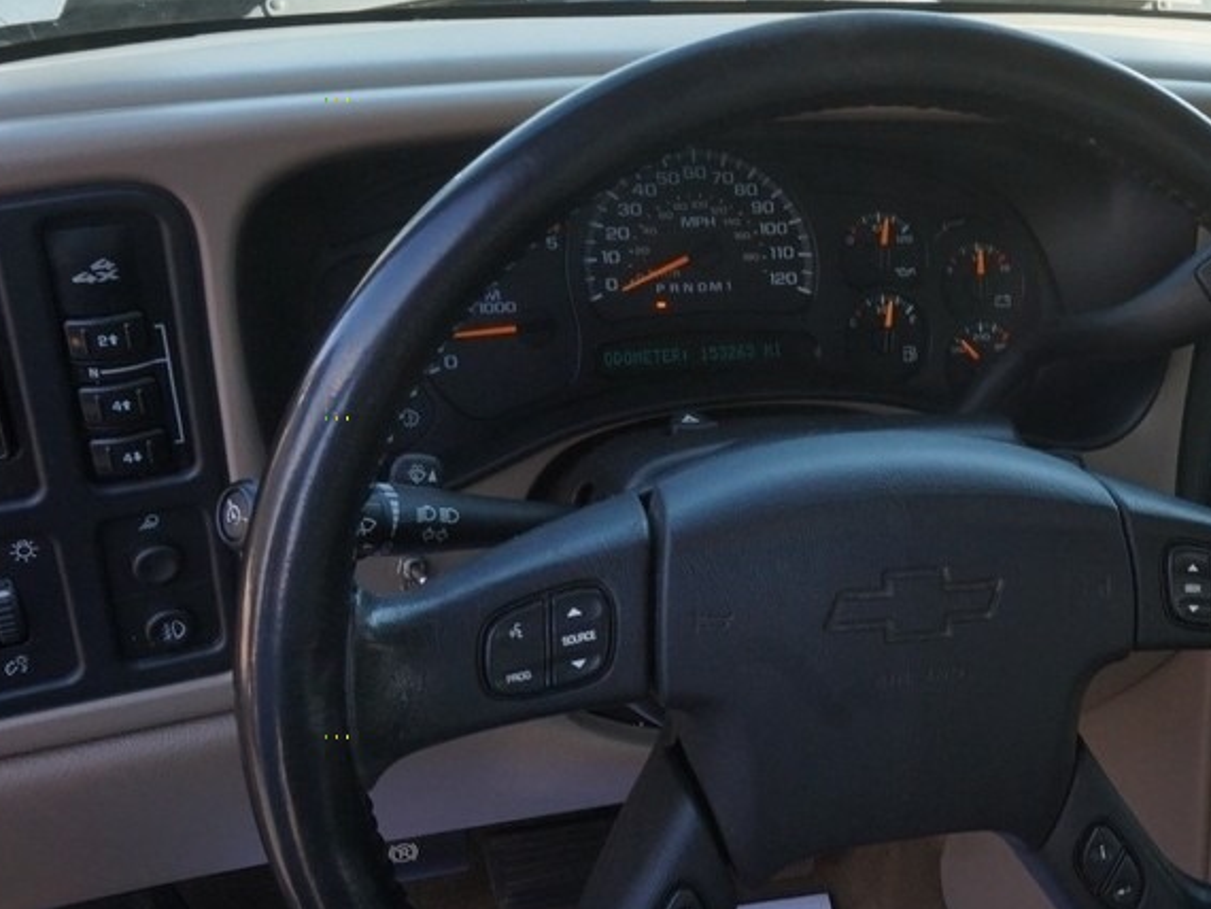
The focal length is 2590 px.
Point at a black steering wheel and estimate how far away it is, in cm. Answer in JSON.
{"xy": [814, 648], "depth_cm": 94.7}
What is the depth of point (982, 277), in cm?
117.7
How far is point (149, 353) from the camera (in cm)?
106.5
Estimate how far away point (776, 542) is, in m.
0.940
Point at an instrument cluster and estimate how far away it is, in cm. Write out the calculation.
Position in the image: (742, 294)
Edges: (436, 353), (1037, 247)
Apparent size = √((1037 - 436)² + (353 - 247)²) = 610 px
Real size ≈ 27.0 cm
Distance from the camera = focal length · real size / apparent size = 2590 · 27.0 / 610 = 114.6 cm
